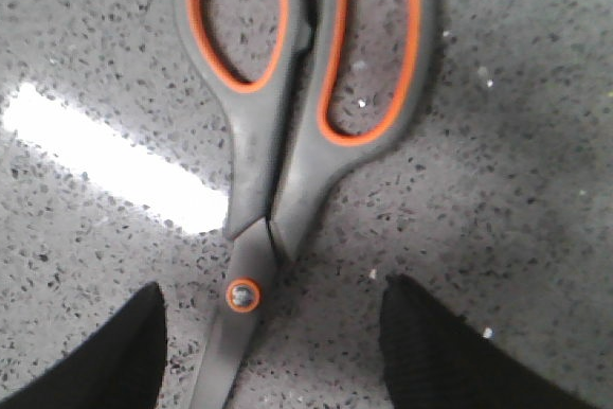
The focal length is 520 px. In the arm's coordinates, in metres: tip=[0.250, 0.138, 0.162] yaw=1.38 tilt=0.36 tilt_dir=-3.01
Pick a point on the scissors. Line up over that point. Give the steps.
Scissors: pixel (280, 190)
Spot straight below the gripper: (298, 272)
Offset right in the image ≈ -0.004 m
Offset up in the image ≈ 0.028 m
Image right, in the arm's axes = (cos(yaw), sin(yaw)) = (cos(1.38), sin(1.38)) = (0.190, 0.982)
Image up, in the arm's axes = (-sin(yaw), cos(yaw)) = (-0.982, 0.190)
Move = offset right × image right + offset up × image up = -0.004 × (0.190, 0.982) + 0.028 × (-0.982, 0.190) = (-0.028, 0.001) m
Target = tip + move = (0.250, 0.138) + (-0.028, 0.001) = (0.222, 0.139) m
Length of the move = √((-0.028)² + 0.001²) = 0.028 m
Lined up before the move (within 0.02 m)? 0.028 ≥ 0.02, so no
